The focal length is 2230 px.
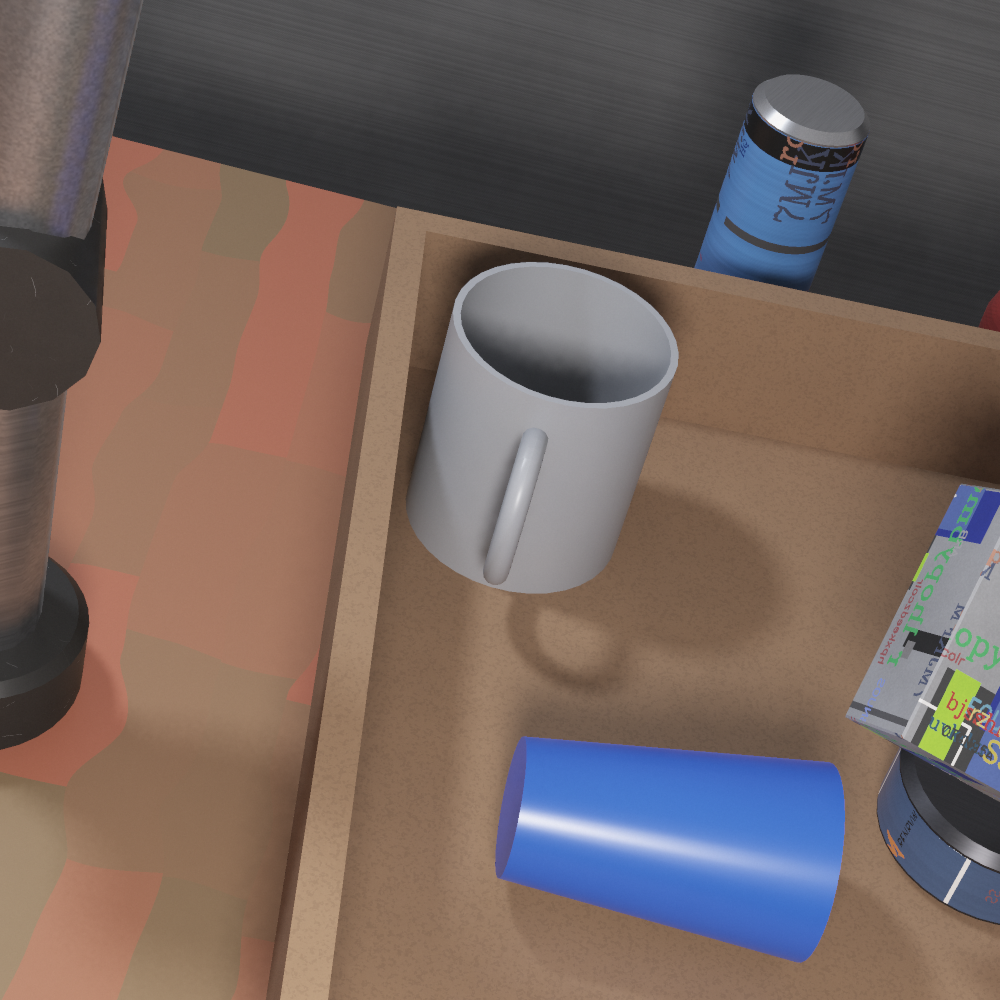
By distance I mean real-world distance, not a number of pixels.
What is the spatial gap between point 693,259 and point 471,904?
729 mm

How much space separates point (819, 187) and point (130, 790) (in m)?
0.403

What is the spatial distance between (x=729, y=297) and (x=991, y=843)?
0.272m

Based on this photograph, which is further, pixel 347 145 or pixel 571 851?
pixel 347 145

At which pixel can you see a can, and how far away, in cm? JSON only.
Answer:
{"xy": [785, 182], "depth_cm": 96.3}

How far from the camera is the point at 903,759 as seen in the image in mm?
822

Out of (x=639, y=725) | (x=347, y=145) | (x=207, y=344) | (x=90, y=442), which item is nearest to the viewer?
(x=639, y=725)

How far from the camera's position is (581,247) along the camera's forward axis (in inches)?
37.47

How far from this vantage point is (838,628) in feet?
3.006

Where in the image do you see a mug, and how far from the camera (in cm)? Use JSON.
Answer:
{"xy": [537, 434], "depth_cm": 83.0}

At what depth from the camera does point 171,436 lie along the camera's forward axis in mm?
920

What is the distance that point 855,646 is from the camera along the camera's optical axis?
0.910 meters

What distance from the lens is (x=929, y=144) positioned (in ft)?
4.430

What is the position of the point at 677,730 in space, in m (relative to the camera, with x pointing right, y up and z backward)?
(0.068, -0.088, -0.853)

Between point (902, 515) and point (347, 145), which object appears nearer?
point (902, 515)

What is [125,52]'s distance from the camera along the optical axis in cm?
62.4

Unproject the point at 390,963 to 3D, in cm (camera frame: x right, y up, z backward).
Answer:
(-3.7, -15.5, -74.4)

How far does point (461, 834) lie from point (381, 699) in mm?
67

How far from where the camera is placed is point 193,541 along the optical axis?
0.877 m
